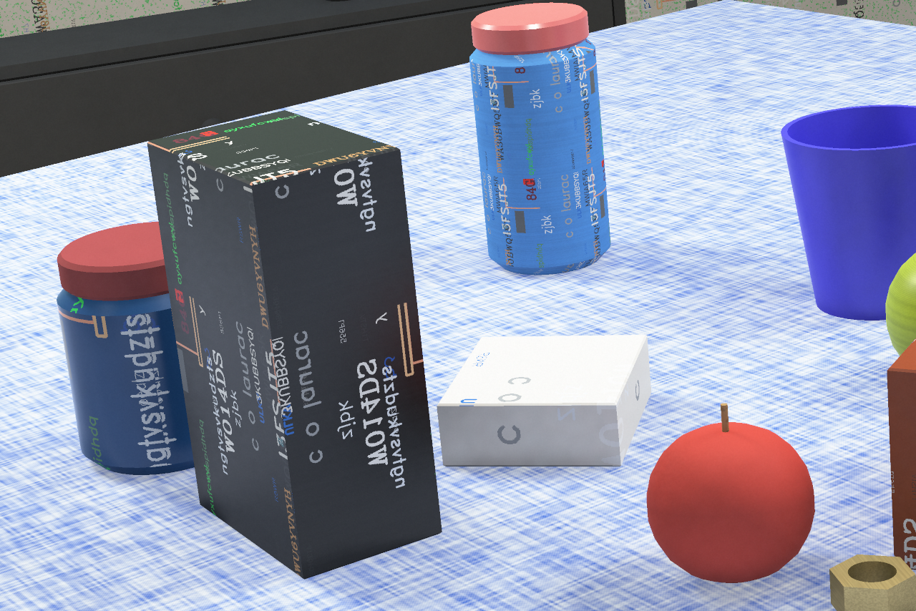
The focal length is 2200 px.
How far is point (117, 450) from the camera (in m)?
0.932
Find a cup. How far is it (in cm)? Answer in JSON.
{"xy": [854, 202], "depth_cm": 100.9}
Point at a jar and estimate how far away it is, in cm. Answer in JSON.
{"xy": [539, 138], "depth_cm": 112.0}
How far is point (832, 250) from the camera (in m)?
1.027
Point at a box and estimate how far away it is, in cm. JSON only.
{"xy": [546, 401], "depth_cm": 89.7}
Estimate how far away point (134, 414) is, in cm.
92.4
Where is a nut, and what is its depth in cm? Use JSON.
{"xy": [873, 584], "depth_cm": 74.5}
